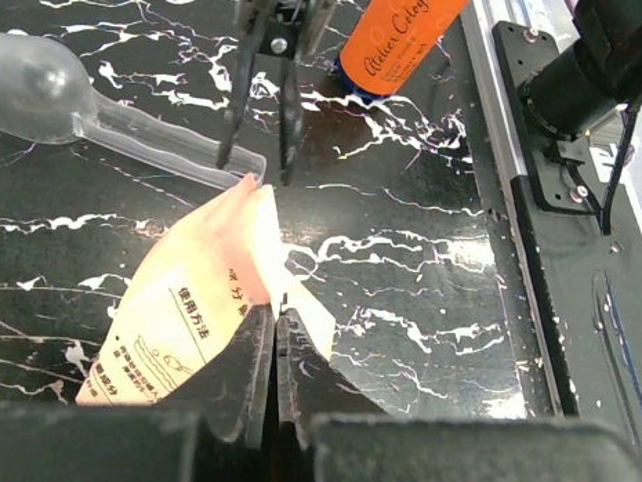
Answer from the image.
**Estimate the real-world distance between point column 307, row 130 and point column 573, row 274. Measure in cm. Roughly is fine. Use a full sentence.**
distance from point column 307, row 130 to point column 573, row 274 is roughly 24 cm

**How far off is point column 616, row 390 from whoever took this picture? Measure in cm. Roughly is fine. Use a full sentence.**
Looking through the camera, point column 616, row 390 is about 41 cm away.

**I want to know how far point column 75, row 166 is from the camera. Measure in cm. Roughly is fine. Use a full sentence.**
The distance between the lens and point column 75, row 166 is 32 cm.

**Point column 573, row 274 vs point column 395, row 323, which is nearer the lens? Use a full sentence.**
Comparing point column 573, row 274 with point column 395, row 323, the nearer to the camera is point column 395, row 323.

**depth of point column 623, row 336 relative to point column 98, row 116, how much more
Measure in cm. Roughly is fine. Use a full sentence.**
From the viewpoint, point column 623, row 336 is farther than point column 98, row 116 by approximately 11 cm.

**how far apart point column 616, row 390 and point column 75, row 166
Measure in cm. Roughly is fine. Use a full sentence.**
distance from point column 616, row 390 to point column 75, row 166 is roughly 41 cm

